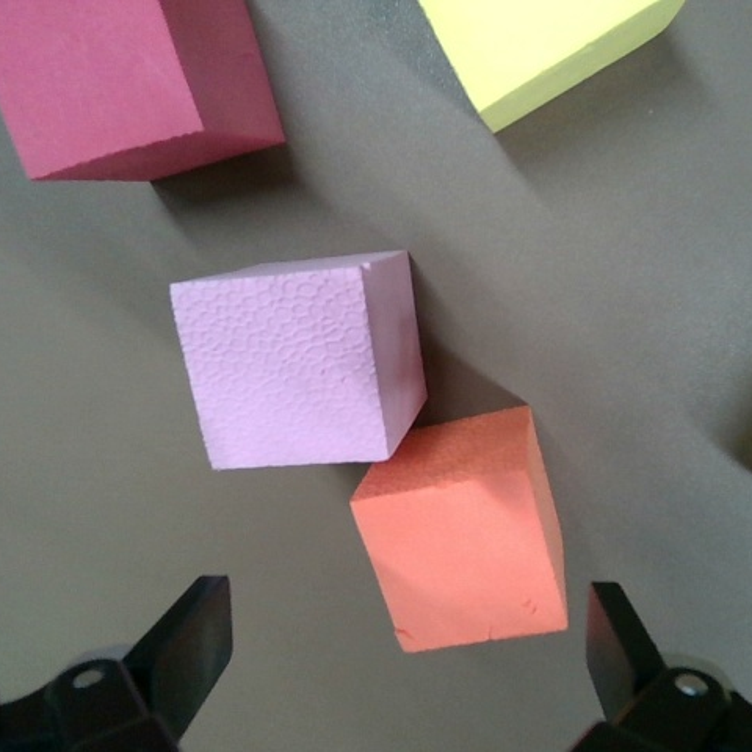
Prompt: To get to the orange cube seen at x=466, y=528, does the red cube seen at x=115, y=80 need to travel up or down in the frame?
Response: down

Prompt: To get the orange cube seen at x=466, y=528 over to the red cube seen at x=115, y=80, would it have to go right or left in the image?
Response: left

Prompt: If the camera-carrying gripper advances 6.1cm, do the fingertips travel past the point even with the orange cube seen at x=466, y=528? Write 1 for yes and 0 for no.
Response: 1

